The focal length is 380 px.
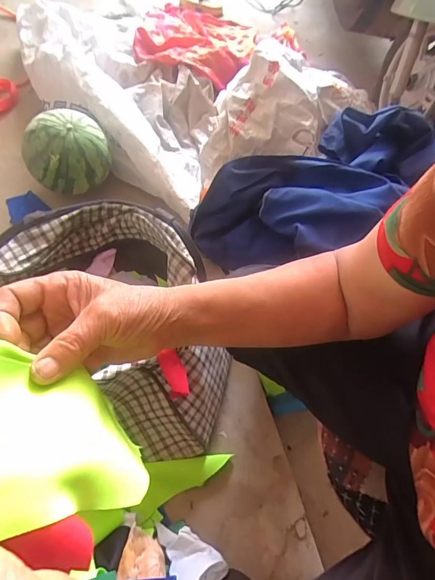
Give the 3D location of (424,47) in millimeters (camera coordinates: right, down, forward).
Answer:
(509, -597, 933)

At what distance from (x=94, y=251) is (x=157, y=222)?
0.143m

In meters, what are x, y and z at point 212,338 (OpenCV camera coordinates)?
(-0.004, 0.041, 0.324)

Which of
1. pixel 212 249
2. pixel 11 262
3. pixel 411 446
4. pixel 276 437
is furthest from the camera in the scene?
pixel 212 249

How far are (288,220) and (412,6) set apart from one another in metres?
0.723

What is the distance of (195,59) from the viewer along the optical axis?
3.131 feet

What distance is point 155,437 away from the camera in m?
0.585

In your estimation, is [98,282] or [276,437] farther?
[276,437]

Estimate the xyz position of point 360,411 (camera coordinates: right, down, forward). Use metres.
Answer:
(0.146, 0.124, 0.386)

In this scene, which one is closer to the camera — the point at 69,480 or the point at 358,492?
the point at 69,480

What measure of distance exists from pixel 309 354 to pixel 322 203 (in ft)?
1.051

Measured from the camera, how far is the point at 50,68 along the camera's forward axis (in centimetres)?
86.9

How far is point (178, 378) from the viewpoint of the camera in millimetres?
533

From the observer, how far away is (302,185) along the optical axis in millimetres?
684

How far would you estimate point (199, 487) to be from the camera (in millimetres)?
603

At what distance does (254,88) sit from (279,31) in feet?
2.586

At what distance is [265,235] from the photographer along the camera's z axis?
69.9 centimetres

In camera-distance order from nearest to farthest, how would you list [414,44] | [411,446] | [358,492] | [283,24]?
1. [411,446]
2. [358,492]
3. [414,44]
4. [283,24]

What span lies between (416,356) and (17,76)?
48.84 inches

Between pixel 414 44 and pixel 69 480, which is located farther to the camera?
pixel 414 44

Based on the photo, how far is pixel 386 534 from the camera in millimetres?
313

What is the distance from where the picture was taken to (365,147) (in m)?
0.748

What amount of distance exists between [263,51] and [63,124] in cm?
40.6
